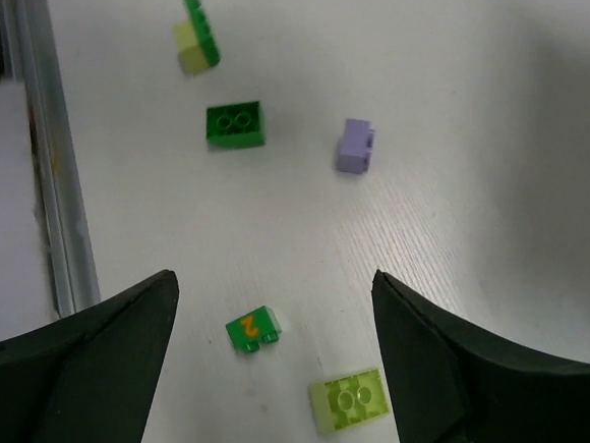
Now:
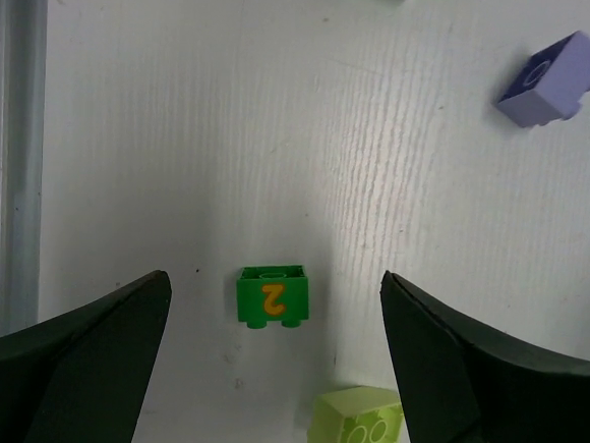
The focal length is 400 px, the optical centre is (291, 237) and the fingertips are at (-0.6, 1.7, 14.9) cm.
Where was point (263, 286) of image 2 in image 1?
[241, 321]
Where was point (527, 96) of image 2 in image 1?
[340, 156]
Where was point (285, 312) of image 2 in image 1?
[259, 331]
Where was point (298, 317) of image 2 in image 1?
[270, 331]
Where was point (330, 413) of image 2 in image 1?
[317, 388]
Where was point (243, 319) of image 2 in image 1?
[237, 347]
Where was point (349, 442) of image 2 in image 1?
[340, 405]
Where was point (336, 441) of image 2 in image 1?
[327, 404]
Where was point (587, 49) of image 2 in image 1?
[355, 123]
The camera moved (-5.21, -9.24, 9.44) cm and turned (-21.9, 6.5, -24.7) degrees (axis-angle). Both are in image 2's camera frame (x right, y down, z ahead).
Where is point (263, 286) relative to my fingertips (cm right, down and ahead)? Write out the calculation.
Match in image 1: (241, 321)
Lens distortion: small
Without the rotation = (241, 321) rotated by (21.9, -6.5, 24.7) degrees = (196, 131)
Disparity in y = 131 − 286 = -155 px
Pixels from centre = 131 − 237 = -106 px
Depth = (focal length × move down − pixels from centre × move ahead) ÷ disparity = (400 × (-9.24) − (-106) × 9.44) ÷ (-155) = (-3696 − (-1000.64)) ÷ (-155) = -2695.36 ÷ (-155) = 17.4 cm
Right of the camera = (x − centre x) × depth ÷ focal length = (263 − 291) × 17.4 ÷ 400 = -1.2 cm
Down from the camera = (y − centre y) × depth ÷ focal length = (286 − 237) × 17.4 ÷ 400 = 2.1 cm
Offset = (right, down, depth) − fingertips = (-1.2, 2.1, 17.4) − (-0.6, 1.7, 14.9) = (-0.6, 0.4, 2.5) cm
Between the fingers? no
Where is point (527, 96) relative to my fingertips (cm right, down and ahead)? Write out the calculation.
Match in image 1: (340, 156)
Lens distortion: small
Without the rotation = (340, 156) rotated by (21.9, -6.5, 24.7) degrees = (369, 6)
Disparity in x = 369 − 527 = -158 px
Pixels from centre = 369 − 291 = 78 px
Depth = (focal length × move right − pixels from centre × move ahead) ÷ disparity = (400 × (-5.21) − 78 × 9.44) ÷ (-158) = (-2084 − 736.32) ÷ (-158) = -2820.32 ÷ (-158) = 17.9 cm
Right of the camera ≈ 10.8 cm
Down from the camera ≈ -6.4 cm
Offset = (right, down, depth) − fingertips = (10.8, -6.4, 17.9) − (-0.6, 1.7, 14.9) = (11.4, -8.1, 3.0) cm
Between the fingers? no
